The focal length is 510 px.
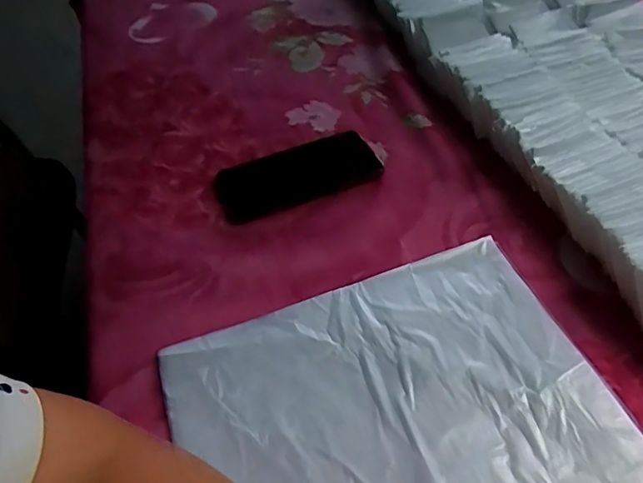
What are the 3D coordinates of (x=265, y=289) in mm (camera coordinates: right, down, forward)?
(-49, 42, 450)

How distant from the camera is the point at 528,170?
19.83 inches

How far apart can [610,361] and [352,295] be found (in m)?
0.205

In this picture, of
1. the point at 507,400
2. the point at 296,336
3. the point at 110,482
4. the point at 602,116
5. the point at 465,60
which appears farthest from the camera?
the point at 465,60

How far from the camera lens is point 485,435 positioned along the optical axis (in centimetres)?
36.3

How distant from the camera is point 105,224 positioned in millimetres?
504

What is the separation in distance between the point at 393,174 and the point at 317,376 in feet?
0.738

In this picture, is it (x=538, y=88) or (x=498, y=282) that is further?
(x=538, y=88)

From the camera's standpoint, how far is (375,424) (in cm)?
37.5

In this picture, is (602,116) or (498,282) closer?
(498,282)

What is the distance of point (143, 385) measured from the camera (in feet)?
1.317

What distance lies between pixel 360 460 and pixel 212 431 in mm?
107

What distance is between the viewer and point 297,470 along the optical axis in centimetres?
35.6

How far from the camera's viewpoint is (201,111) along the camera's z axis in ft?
1.937

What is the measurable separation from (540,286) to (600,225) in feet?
0.231

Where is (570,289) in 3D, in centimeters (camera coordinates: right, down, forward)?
(21.3, 4.1, 44.1)

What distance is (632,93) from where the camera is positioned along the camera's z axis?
53.4 cm

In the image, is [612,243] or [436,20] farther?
[436,20]

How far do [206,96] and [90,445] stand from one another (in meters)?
0.438

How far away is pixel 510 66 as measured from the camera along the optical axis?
0.554 metres

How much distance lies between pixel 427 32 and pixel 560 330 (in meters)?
0.386

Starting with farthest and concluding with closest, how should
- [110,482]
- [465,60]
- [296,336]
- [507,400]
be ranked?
[465,60]
[296,336]
[507,400]
[110,482]

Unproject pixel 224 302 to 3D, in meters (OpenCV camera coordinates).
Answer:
(-0.084, 0.053, 0.444)
